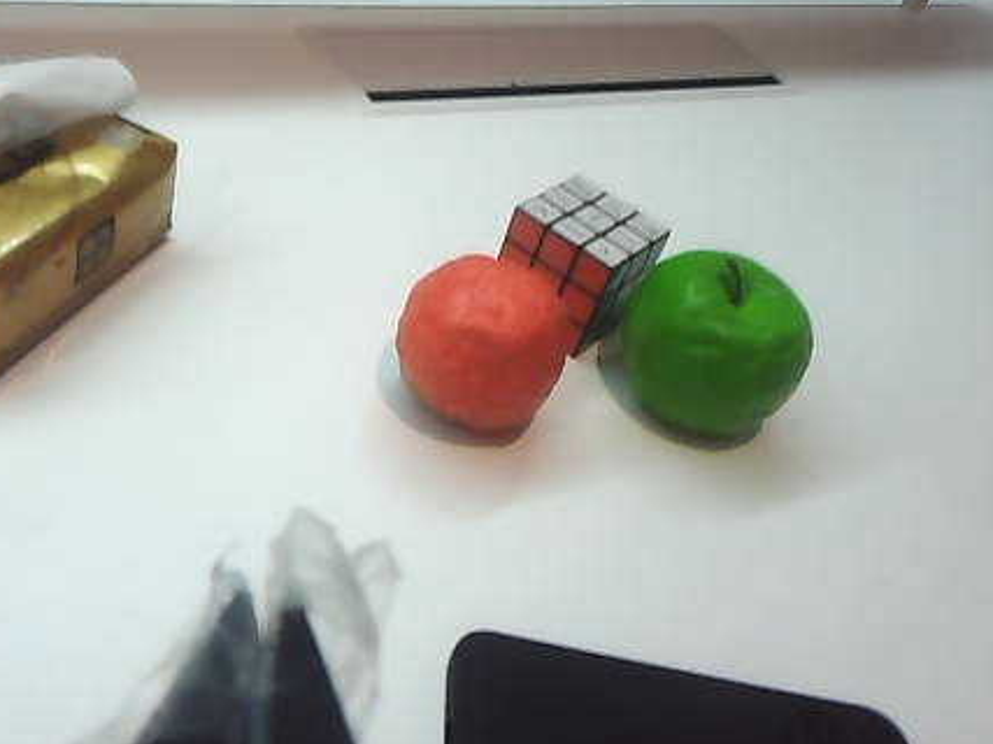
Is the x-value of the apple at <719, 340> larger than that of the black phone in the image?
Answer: yes
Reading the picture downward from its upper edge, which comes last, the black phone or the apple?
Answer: the black phone
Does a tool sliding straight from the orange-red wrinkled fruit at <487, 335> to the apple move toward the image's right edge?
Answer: yes
